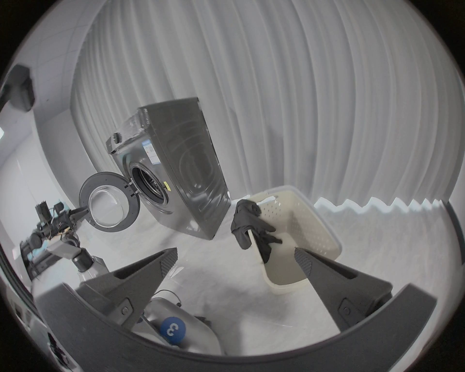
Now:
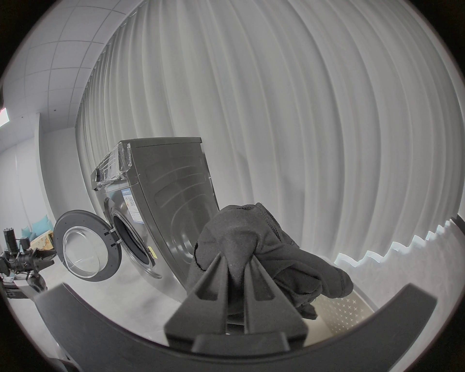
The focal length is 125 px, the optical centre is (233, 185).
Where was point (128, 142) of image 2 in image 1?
[144, 108]
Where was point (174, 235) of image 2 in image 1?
[183, 174]
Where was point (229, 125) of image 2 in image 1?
[221, 85]
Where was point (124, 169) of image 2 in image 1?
[145, 127]
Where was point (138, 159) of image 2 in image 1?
[153, 119]
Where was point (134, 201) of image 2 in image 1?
[153, 148]
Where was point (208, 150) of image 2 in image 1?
[204, 107]
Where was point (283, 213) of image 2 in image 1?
[269, 158]
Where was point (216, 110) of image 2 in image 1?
[209, 72]
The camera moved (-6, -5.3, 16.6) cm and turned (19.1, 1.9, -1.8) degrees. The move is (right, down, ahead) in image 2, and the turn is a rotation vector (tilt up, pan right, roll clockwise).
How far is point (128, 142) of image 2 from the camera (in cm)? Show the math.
Match in image 1: (144, 108)
Lens distortion: too large to triangulate
Depth: about 27.4 cm
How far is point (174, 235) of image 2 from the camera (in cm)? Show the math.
Match in image 1: (183, 174)
Lens distortion: too large to triangulate
Depth: about 39.6 cm
